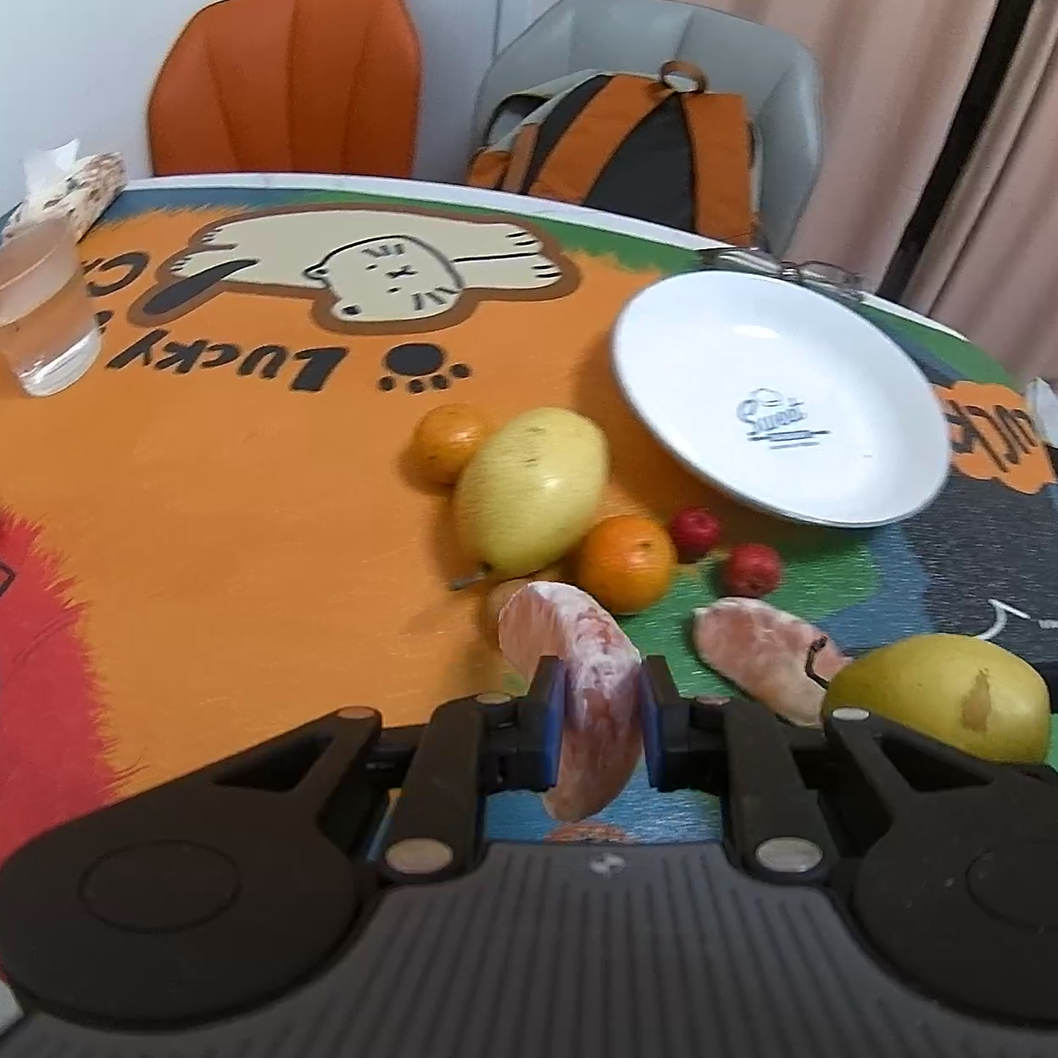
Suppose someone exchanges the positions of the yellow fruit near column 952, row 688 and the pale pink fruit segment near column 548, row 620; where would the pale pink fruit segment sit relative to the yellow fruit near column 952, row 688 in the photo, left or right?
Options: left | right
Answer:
right
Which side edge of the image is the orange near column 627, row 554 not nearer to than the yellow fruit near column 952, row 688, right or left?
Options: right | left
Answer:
right
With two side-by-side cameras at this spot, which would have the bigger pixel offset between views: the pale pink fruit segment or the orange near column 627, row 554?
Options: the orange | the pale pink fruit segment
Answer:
the pale pink fruit segment
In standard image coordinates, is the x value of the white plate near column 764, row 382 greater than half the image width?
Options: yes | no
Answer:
yes
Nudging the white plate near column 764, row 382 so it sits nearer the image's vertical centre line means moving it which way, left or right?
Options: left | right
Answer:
left
